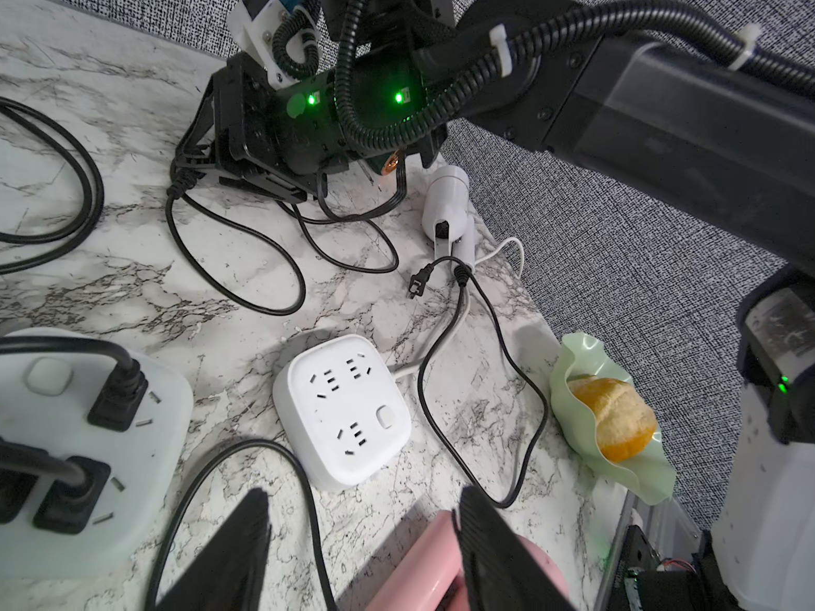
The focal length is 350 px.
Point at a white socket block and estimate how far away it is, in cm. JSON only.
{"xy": [338, 401], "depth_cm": 25.5}
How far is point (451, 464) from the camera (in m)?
0.329
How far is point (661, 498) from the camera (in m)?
0.410
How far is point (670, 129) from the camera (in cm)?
16.0
